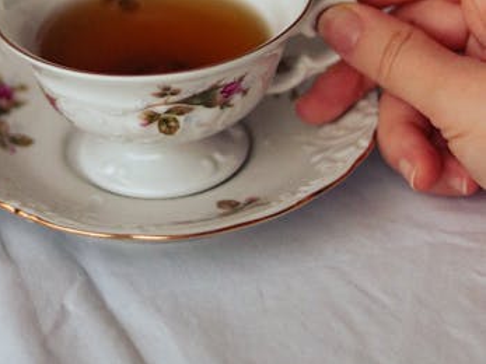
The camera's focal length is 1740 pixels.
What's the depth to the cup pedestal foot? Looks like 21.4 in.
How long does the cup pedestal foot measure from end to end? It comes to about 2.2 in.
